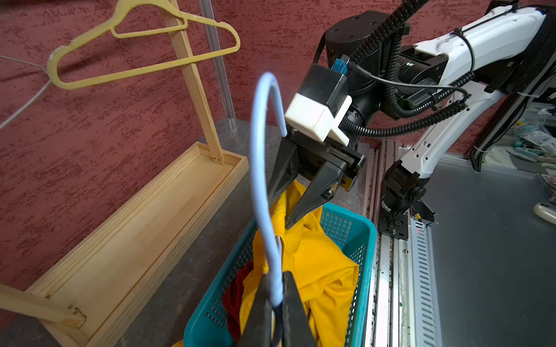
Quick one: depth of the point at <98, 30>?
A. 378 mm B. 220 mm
A
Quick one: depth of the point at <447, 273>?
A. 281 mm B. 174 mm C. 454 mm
C
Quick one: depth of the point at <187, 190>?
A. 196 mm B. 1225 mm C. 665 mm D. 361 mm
C
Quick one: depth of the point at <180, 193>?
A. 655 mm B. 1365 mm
A
